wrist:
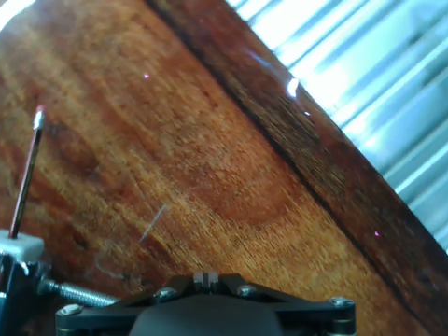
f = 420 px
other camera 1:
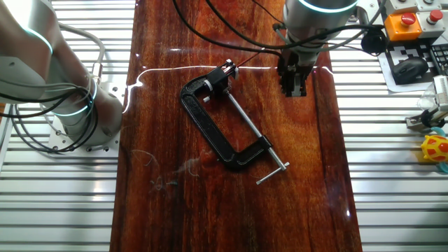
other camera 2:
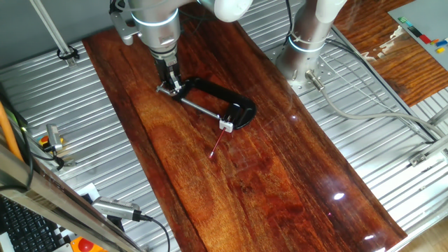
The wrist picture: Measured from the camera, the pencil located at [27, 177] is 38.1 cm away.
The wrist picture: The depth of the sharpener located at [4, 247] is 32.4 cm.
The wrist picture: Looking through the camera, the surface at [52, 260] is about 41.4 cm away.
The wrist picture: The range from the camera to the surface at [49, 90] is 41.5 cm.
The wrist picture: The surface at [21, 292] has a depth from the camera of 33.5 cm.
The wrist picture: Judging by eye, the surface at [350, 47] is 42.8 cm from the camera.
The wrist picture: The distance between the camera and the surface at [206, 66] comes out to 42.1 cm.
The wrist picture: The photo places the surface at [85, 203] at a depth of 41.6 cm.
